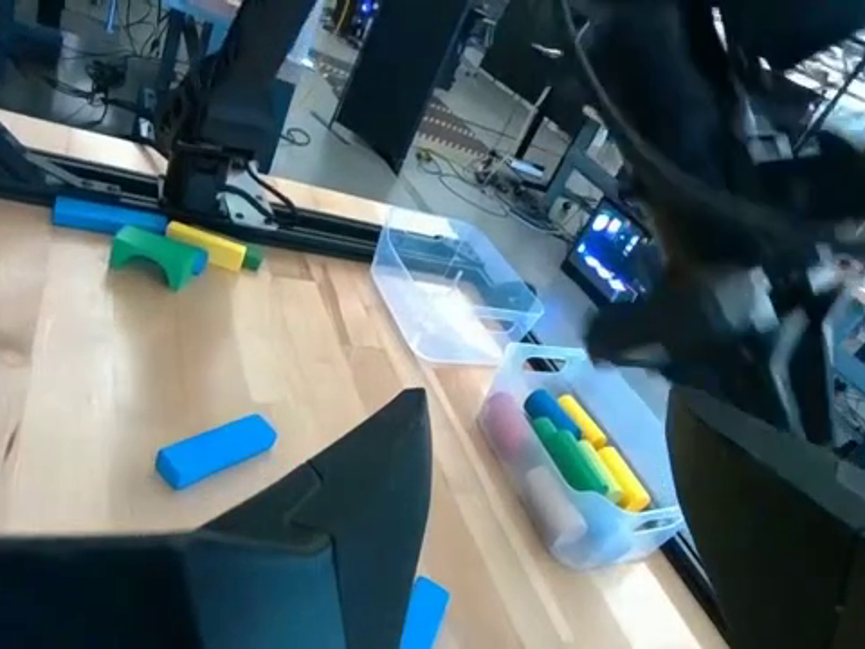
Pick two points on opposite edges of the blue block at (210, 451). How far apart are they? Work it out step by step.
True size ≈ 7.7 cm
Edge pixels: (160, 474), (269, 425)
Size in the image = √((269 − 160)² + (474 − 425)²) = 120 px
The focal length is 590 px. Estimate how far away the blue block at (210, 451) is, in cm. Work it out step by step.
Distance = focal length × true size ÷ size in the image = 590 × 7.7 ÷ 120 = 37.9 cm
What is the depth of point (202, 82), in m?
0.532
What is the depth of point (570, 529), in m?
0.458
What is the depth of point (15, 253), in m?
0.469
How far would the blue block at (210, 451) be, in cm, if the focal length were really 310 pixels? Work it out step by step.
Distance = focal length × true size ÷ size in the image = 310 × 7.7 ÷ 120 = 19.9 cm
